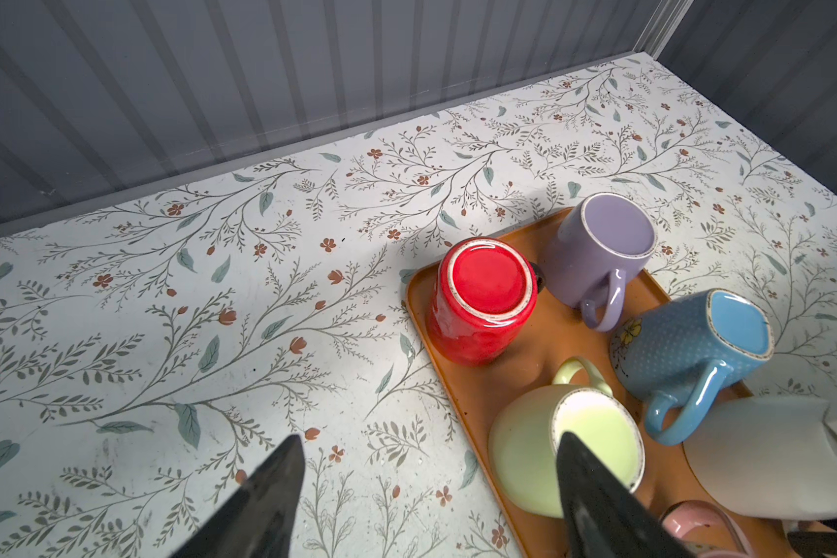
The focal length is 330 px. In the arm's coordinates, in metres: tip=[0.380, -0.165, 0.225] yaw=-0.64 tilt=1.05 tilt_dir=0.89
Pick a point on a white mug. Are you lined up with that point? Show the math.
White mug: at (764, 458)
Going straight down, the gripper lands at: (409, 483)
Offset right in the picture ≈ 0.258 m
Offset up in the picture ≈ 0.011 m
Picture right, in the arm's axes = (cos(yaw), sin(yaw)) = (cos(-0.64), sin(-0.64)) = (0.802, -0.597)
Picture up, in the arm's axes = (-sin(yaw), cos(yaw)) = (0.597, 0.802)
Move = offset right × picture right + offset up × picture up = 0.258 × (0.802, -0.597) + 0.011 × (0.597, 0.802) = (0.213, -0.145) m
Goal = tip + move = (0.380, -0.165) + (0.213, -0.145) = (0.593, -0.310) m
Distance to move = √(0.213² + (-0.145)²) = 0.258 m
Lined up (within 0.02 m)? 0.258 ≥ 0.02, so no
